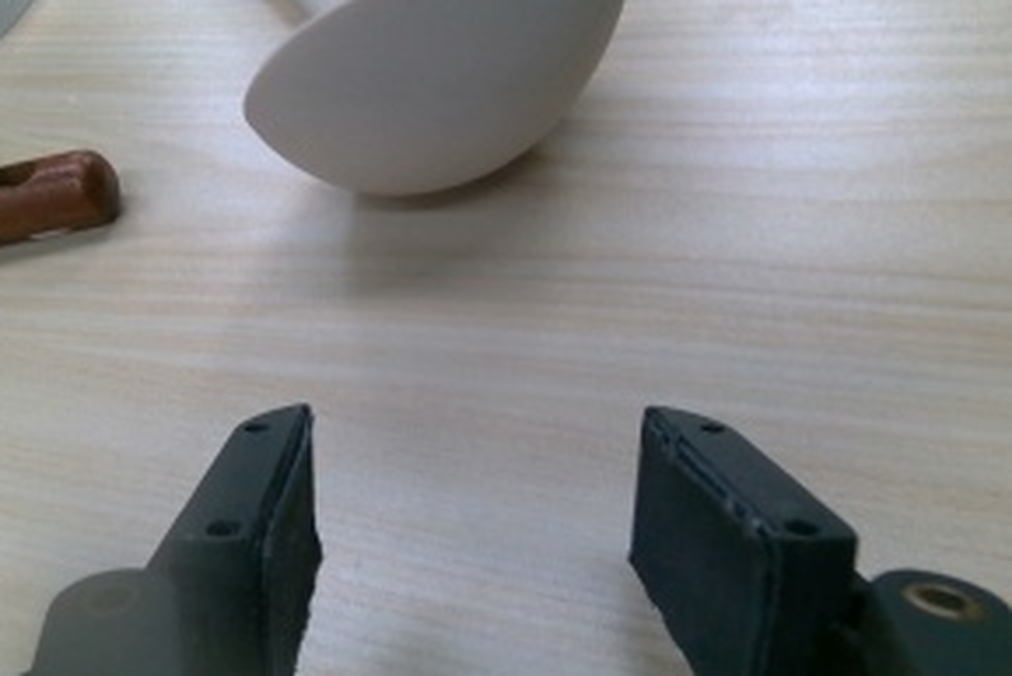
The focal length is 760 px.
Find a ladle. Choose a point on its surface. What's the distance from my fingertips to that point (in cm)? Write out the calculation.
Where the fingertips would meet: pixel (469, 460), depth ≈ 11.2 cm
Ladle: pixel (439, 85), depth ≈ 13.7 cm
Ahead = object depth − fingertip depth = 13.7 − 11.2 = 2.5 cm
Right of the fingertips ≈ -0.3 cm
Down from the fingertips ≈ -6.6 cm
Distance = √(ahead² + right² + down²) = √(2.5² + (-0.3)² + (-6.6)²) = 7.1 cm
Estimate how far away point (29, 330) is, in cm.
18.4
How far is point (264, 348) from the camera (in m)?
0.166
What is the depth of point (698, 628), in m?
0.083
